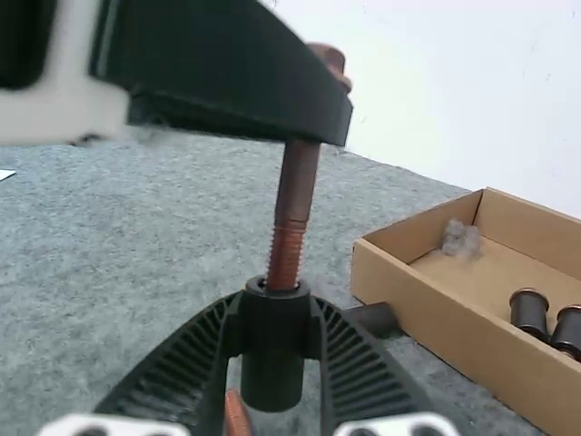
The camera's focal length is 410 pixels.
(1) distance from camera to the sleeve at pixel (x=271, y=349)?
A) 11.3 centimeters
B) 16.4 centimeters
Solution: A) 11.3 centimeters
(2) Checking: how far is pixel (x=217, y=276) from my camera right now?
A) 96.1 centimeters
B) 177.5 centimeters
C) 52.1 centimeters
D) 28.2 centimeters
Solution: D) 28.2 centimeters
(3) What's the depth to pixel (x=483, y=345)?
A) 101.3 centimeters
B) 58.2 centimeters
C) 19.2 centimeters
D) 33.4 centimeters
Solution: C) 19.2 centimeters
